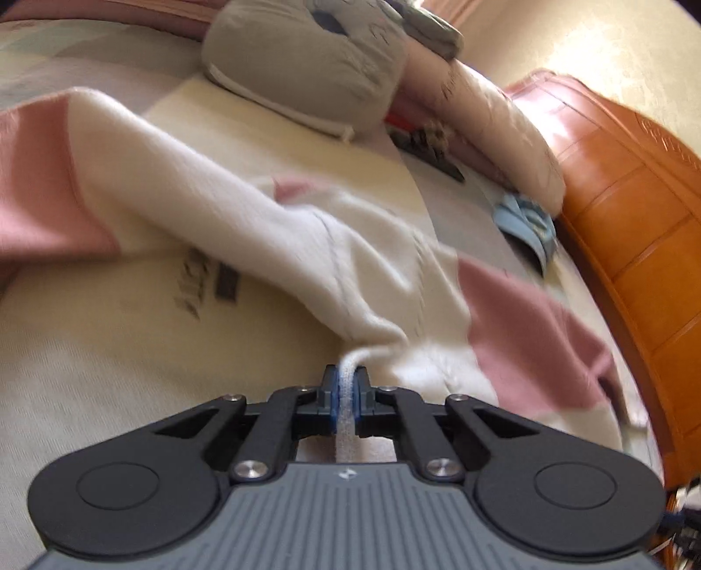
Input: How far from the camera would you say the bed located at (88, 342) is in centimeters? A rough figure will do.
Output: 11
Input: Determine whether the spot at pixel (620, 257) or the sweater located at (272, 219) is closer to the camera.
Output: sweater located at (272, 219)
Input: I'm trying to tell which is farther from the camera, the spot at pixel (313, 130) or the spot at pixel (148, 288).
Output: spot at pixel (313, 130)
